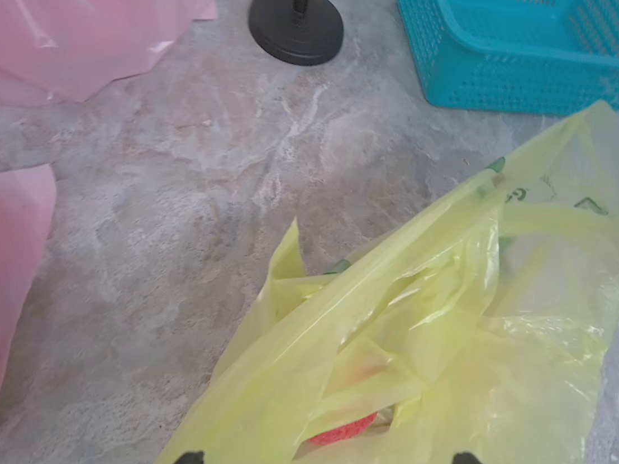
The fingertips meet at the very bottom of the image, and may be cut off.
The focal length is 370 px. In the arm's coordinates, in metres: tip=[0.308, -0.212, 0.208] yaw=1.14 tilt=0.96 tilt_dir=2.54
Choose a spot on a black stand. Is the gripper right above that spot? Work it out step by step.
Black stand: pixel (295, 21)
Going straight down, the gripper lands at: (268, 458)
Gap right in the picture: about -0.003 m
Gap up in the picture: about 0.410 m
Picture right, in the arm's axes = (cos(yaw), sin(yaw)) = (cos(1.14), sin(1.14)) = (0.418, 0.909)
Picture up, in the arm's axes = (-sin(yaw), cos(yaw)) = (-0.909, 0.418)
Move = gap right * picture right + gap up * picture up = -0.003 * (0.418, 0.909) + 0.410 * (-0.909, 0.418) = (-0.374, 0.169) m
Target = tip + move = (0.308, -0.212) + (-0.374, 0.169) = (-0.066, -0.043) m
Length of the move = sqrt((-0.374)^2 + 0.169^2) = 0.410 m
Lined up (within 0.02 m)? 0.410 >= 0.02, so no
